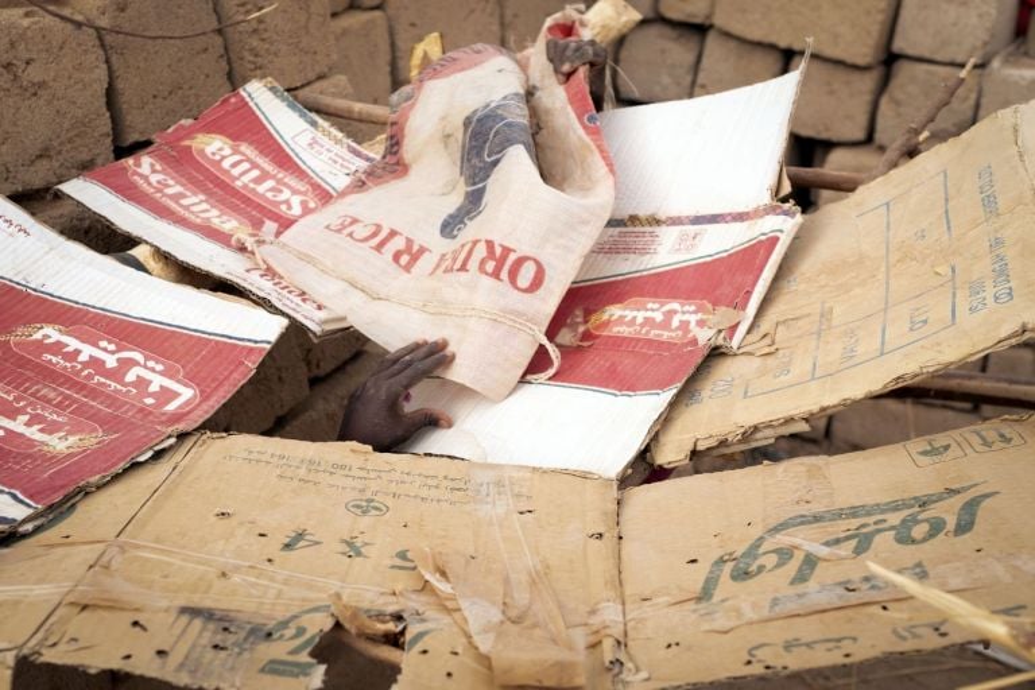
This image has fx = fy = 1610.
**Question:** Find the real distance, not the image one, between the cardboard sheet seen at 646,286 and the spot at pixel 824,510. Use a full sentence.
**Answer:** The distance from the cardboard sheet seen at 646,286 to the spot at pixel 824,510 is 0.49 meters.

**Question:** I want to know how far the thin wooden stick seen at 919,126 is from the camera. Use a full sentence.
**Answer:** The camera is separated from the thin wooden stick seen at 919,126 by 2.19 meters.

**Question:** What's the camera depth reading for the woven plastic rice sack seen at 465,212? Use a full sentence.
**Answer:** The woven plastic rice sack seen at 465,212 lies at roughly 2.02 meters from the camera.

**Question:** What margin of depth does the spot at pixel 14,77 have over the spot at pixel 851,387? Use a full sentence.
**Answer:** The depth of the spot at pixel 14,77 exceeds that of the spot at pixel 851,387 by 0.41 meters.

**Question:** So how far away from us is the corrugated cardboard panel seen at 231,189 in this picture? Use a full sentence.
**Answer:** The distance from the camera to the corrugated cardboard panel seen at 231,189 is 2.17 meters.

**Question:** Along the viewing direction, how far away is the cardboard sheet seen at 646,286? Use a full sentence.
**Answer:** The estimated depth of the cardboard sheet seen at 646,286 from the camera is 2.02 meters.

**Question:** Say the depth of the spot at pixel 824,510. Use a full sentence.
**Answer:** The camera sees the spot at pixel 824,510 at a depth of 1.62 meters.

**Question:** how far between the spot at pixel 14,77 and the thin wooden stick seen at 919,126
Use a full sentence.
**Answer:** The actual distance between the spot at pixel 14,77 and the thin wooden stick seen at 919,126 is close to 1.21 meters.

